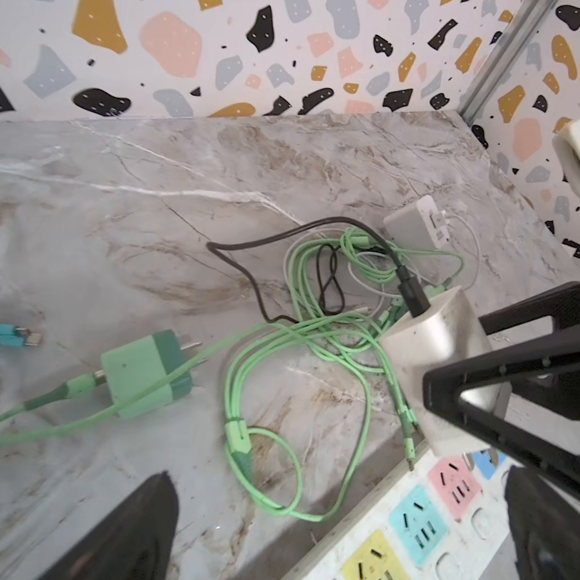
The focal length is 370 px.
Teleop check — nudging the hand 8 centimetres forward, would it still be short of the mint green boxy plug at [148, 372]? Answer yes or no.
yes

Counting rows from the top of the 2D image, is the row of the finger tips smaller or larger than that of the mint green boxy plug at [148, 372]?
larger

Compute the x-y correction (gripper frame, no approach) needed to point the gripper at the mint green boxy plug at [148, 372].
12.4 centimetres left, then 7.1 centimetres down

